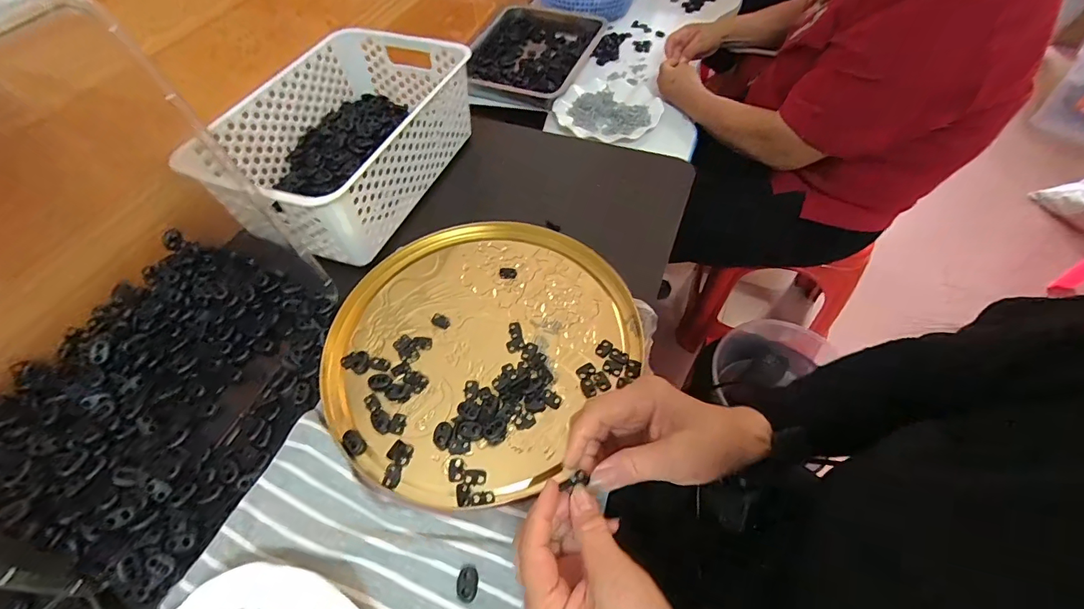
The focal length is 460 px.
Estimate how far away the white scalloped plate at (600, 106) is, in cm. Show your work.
Opposite edges: (551, 113), (663, 106)
Actual size ≈ 20.0 cm
Size in the image = √((663 − 551)² + (113 − 106)²) = 112 px
Distance from the camera = focal length × actual size ÷ size in the image = 460 × 20.0 ÷ 112 = 82.1 cm
